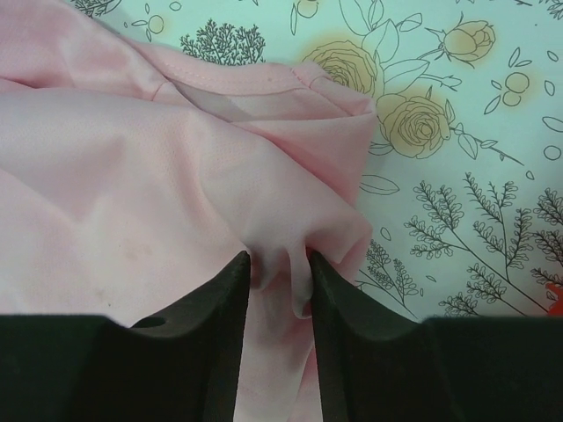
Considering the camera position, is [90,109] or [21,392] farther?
[90,109]

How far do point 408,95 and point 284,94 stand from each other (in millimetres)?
55

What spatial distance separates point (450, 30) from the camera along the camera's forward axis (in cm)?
14.4

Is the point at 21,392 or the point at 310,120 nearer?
the point at 21,392

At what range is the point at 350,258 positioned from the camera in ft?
0.52

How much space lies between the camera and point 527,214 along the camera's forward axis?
14.6 centimetres

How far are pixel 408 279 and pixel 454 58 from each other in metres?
0.10

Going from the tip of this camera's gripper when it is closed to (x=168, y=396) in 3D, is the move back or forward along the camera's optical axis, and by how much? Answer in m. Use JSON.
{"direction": "back", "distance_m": 0.095}

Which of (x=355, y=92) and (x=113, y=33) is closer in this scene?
(x=355, y=92)

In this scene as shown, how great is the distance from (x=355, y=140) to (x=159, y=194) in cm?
9.4

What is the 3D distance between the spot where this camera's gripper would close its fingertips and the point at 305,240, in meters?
0.02

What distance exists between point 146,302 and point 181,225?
0.169ft

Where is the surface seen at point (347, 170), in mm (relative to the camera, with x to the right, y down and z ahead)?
(29, -20, 153)

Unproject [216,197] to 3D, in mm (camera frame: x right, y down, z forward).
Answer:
(-29, -8, 153)

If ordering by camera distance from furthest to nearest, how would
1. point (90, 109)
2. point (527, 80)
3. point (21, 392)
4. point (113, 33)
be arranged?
point (113, 33) → point (90, 109) → point (527, 80) → point (21, 392)

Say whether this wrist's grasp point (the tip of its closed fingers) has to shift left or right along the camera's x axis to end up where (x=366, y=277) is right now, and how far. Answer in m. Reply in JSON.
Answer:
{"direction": "right", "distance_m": 0.043}

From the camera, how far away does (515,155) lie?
14.4cm

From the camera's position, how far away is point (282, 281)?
0.15 metres

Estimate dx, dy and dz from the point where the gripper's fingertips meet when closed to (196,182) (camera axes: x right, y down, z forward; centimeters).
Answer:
(-3.8, -3.4, 1.1)

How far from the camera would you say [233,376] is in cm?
10.0

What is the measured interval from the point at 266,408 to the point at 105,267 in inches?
4.38

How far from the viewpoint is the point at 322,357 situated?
0.324 feet

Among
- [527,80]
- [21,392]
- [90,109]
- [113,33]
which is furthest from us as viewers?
[113,33]

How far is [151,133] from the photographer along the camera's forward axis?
158mm

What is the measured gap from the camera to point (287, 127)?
0.485 ft

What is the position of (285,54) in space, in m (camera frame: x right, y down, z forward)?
(0.002, -0.076, 0.162)

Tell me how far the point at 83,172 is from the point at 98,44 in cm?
6.5
